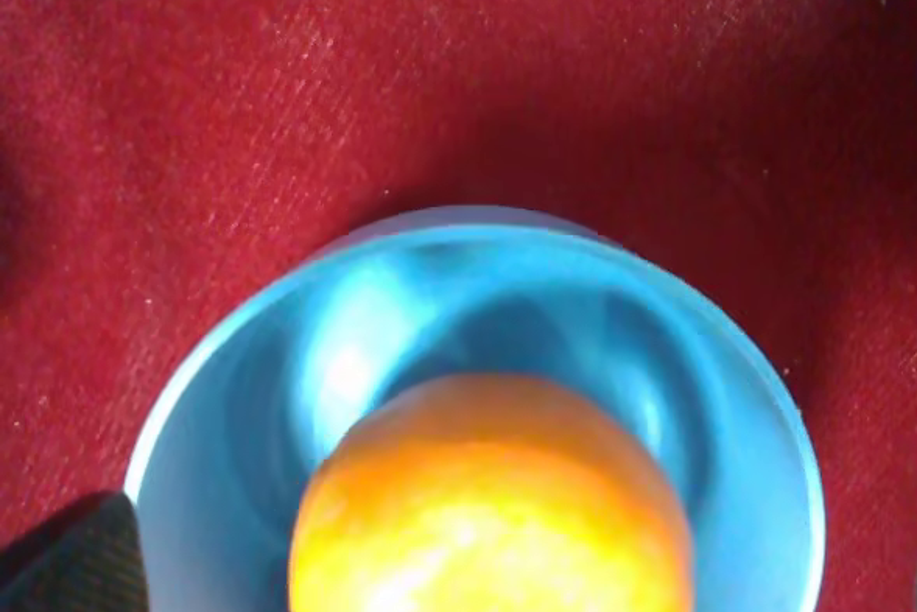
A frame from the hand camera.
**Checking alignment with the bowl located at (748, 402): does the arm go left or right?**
right

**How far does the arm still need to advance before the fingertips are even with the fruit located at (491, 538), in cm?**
roughly 2.3 centimeters

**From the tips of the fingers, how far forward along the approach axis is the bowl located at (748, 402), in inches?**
roughly 2.1 inches

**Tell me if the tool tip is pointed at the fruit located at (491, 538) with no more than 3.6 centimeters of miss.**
yes

